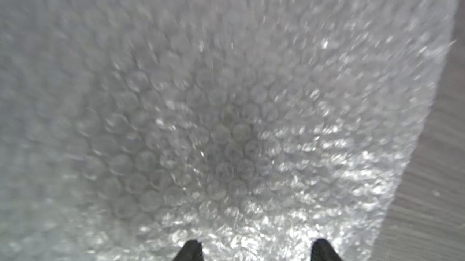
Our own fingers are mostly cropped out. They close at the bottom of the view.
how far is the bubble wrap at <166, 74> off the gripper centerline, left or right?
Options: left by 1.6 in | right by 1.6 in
left by 1.6 in

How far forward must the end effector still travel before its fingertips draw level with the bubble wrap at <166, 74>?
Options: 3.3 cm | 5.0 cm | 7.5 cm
5.0 cm

